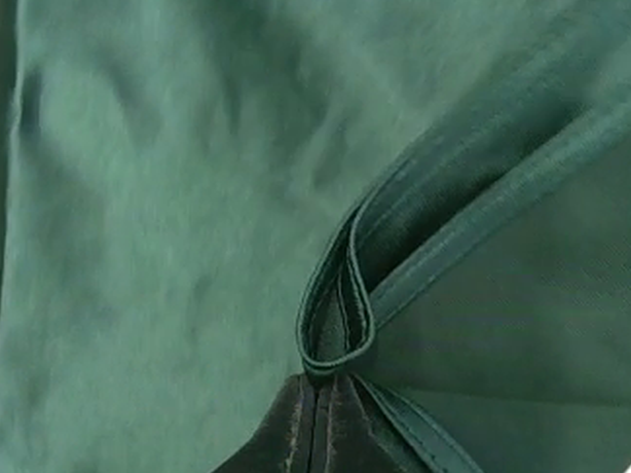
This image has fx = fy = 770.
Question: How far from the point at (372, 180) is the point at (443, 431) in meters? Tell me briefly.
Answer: Roughly 0.062 m.

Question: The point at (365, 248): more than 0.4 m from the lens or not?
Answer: No

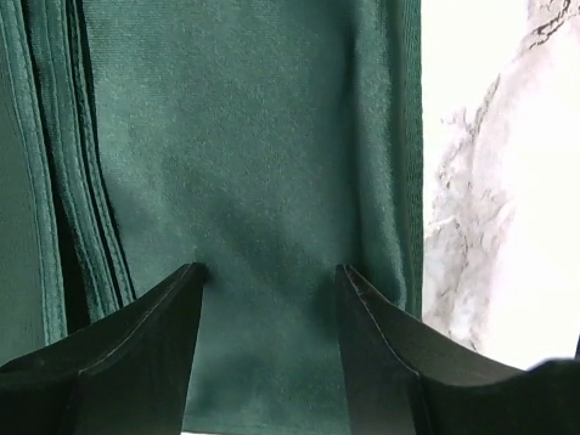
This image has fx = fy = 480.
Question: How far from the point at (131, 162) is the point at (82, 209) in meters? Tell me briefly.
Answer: Roughly 0.024 m.

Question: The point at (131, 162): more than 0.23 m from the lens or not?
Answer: No

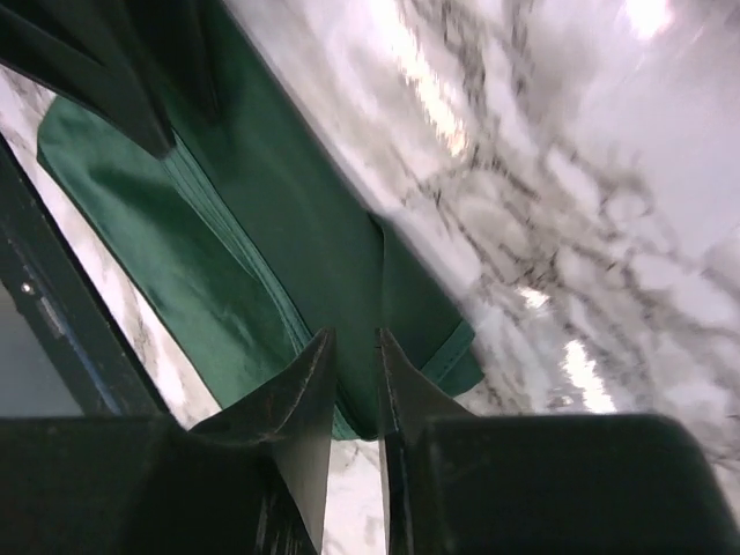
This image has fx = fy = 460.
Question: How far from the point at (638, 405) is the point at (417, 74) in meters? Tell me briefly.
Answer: Roughly 0.142 m.

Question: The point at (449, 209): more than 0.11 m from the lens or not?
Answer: Yes

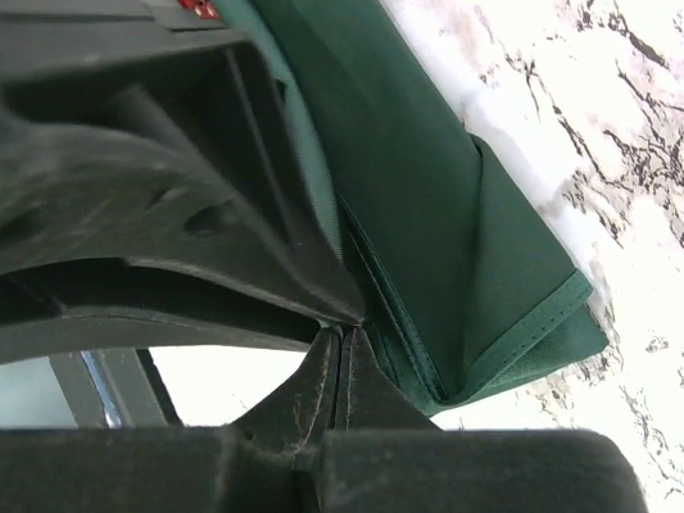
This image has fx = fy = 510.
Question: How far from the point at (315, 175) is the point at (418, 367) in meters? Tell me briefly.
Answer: Roughly 0.068 m.

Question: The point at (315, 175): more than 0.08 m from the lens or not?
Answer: Yes

